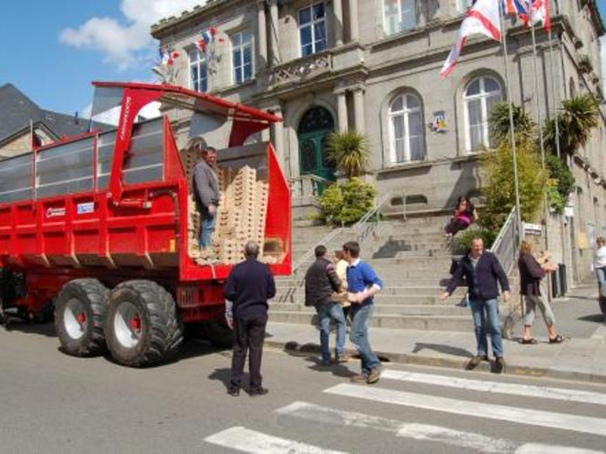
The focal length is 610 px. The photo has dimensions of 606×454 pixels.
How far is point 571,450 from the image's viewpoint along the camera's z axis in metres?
4.93

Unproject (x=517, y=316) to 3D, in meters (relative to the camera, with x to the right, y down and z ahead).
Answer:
(4.06, 1.71, 11.66)

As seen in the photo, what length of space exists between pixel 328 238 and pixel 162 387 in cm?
1025

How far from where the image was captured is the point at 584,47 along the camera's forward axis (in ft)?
85.2

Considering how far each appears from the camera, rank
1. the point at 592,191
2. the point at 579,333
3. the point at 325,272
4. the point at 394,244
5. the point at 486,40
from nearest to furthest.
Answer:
the point at 325,272, the point at 579,333, the point at 394,244, the point at 486,40, the point at 592,191

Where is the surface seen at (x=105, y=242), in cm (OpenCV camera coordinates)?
(-297, 23, 908)

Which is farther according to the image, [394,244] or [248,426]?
[394,244]

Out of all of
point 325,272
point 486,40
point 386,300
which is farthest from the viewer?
point 486,40

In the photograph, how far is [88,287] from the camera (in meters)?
9.22

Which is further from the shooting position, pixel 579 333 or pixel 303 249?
pixel 303 249

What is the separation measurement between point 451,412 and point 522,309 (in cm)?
615

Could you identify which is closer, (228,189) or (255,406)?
(255,406)

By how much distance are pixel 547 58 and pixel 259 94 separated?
1112 cm

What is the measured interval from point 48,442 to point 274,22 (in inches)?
882

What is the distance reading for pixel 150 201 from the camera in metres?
8.51

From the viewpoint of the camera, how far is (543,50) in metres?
19.4

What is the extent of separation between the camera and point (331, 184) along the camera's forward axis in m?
22.3

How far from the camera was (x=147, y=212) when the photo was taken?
8.55 meters

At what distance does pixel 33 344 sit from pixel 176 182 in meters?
4.66

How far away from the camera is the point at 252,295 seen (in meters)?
7.01

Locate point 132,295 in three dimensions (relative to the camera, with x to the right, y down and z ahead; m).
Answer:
(-2.36, 0.95, 8.39)

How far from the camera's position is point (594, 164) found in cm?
2652

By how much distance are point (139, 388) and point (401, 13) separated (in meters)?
19.0
